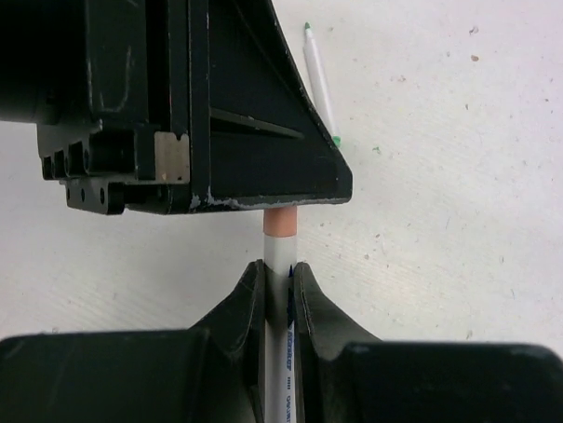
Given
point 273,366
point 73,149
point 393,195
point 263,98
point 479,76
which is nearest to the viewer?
point 73,149

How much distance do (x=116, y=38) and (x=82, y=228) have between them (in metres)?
0.243

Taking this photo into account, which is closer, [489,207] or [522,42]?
[489,207]

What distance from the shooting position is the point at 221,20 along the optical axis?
0.329 ft

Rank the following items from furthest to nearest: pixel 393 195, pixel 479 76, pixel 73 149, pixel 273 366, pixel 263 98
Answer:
pixel 479 76
pixel 393 195
pixel 273 366
pixel 263 98
pixel 73 149

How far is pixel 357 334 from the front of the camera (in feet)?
0.273

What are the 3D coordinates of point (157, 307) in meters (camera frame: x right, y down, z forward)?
(-0.089, 0.069, 0.263)

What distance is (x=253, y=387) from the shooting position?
8.4cm

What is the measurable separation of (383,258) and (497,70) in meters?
0.195

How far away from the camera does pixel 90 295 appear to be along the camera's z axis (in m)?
0.261

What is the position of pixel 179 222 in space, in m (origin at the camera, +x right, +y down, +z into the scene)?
(-0.077, 0.008, 0.275)

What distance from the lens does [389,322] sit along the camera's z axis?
0.886 ft

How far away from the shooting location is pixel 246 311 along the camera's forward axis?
0.097 m

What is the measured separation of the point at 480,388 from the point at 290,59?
0.348ft

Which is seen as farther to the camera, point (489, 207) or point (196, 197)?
point (489, 207)

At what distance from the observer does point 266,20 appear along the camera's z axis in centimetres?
10.6

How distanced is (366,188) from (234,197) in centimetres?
20.5

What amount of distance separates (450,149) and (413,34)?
0.352ft

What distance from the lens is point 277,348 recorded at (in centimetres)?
14.0

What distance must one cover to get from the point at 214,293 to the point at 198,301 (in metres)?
0.012

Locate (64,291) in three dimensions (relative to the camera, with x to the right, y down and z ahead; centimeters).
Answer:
(-15.6, 5.7, 26.1)

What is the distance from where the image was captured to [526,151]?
30.2 centimetres

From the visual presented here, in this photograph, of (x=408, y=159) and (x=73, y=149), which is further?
(x=408, y=159)
